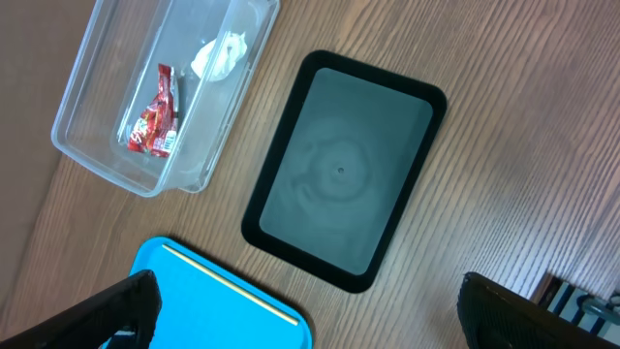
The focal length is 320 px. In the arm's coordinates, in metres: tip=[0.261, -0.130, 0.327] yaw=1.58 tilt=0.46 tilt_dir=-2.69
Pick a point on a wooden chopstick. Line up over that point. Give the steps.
Wooden chopstick: at (225, 281)
Going straight down, the gripper lands at: (360, 196)
Offset right in the image ≈ -0.198 m
Offset up in the image ≈ -0.131 m
Image right, in the arm's axes = (cos(yaw), sin(yaw)) = (cos(1.58), sin(1.58)) = (-0.009, 1.000)
Image up, in the arm's axes = (-sin(yaw), cos(yaw)) = (-1.000, -0.009)
Move = offset right · image right + offset up · image up = -0.198 · (-0.009, 1.000) + (-0.131) · (-1.000, -0.009) = (0.133, -0.197) m
Target = tip + move = (0.261, -0.130) + (0.133, -0.197) = (0.394, -0.327) m
Distance to move = √(0.133² + (-0.197)²) = 0.238 m
Already lined up (within 0.02 m)? 0.238 ≥ 0.02, so no
